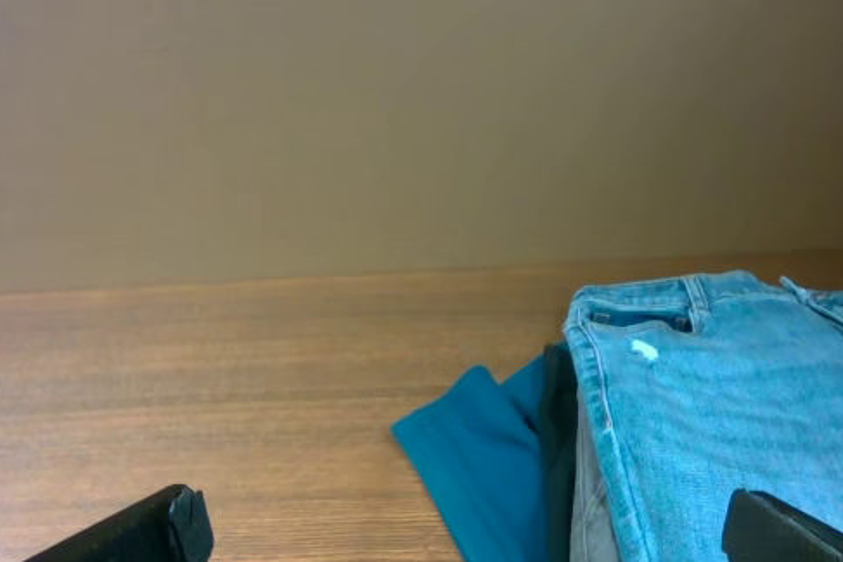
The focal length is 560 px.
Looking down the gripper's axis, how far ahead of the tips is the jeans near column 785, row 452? 6.8 inches
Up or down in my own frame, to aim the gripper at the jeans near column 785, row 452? Down
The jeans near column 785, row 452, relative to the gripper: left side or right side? Right
